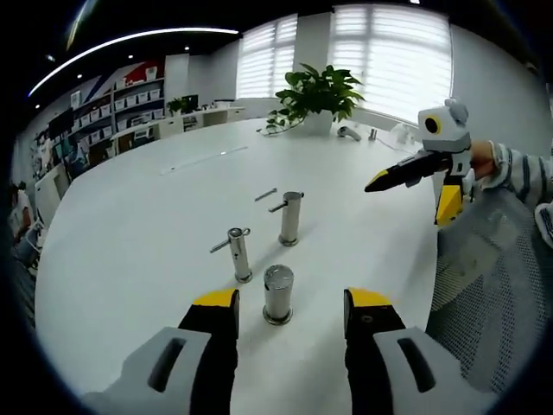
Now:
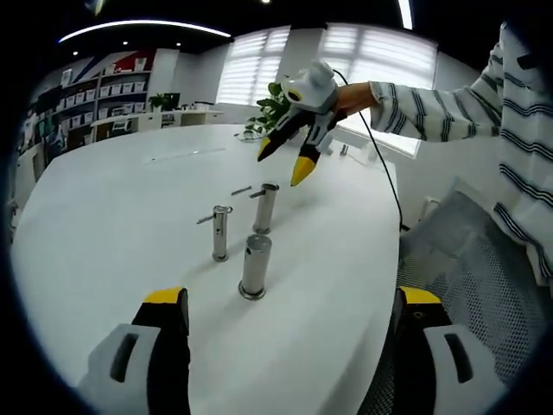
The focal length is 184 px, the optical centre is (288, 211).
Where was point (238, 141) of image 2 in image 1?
[260, 137]
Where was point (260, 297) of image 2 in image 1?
[286, 322]
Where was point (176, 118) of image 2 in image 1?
[198, 118]
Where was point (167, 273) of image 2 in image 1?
[188, 298]
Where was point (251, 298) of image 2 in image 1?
[277, 324]
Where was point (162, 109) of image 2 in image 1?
[182, 112]
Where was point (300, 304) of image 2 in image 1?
[329, 327]
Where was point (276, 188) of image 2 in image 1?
[301, 195]
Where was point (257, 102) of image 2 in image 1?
[276, 94]
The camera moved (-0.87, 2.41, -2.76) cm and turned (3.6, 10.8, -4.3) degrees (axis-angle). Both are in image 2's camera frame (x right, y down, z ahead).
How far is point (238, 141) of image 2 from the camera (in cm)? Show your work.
Same point in image 1: (260, 137)
Lens distortion: too large to triangulate
Estimated depth ≈ 72.8 cm
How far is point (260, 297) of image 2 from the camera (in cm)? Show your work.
Same point in image 1: (286, 322)
Lens distortion: too large to triangulate
Estimated depth ≈ 16.0 cm
